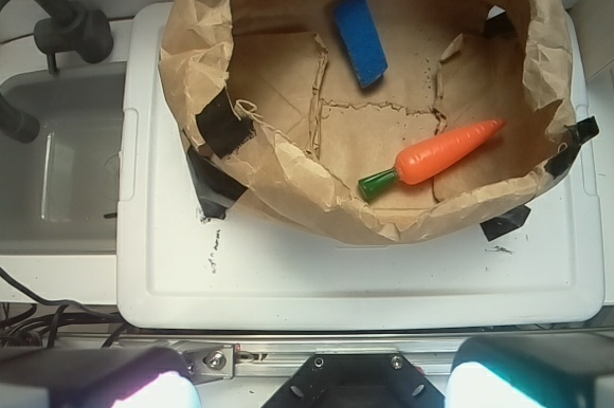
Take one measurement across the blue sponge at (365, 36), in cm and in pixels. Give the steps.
Physical size ≈ 2.7 cm
Edge pixels: (345, 45), (377, 32)
Apparent size = √((377 - 345)² + (45 - 32)²) = 35 px
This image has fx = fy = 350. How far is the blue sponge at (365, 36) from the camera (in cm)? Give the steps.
Depth = focal length × physical size / apparent size = 350 × 2.7 / 35 = 27.0 cm
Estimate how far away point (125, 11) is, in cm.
30.8
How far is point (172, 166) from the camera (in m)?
0.290
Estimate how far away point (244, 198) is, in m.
0.234
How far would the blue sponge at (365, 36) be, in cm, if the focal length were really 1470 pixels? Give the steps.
Depth = focal length × physical size / apparent size = 1470 × 2.7 / 35 = 113.4 cm
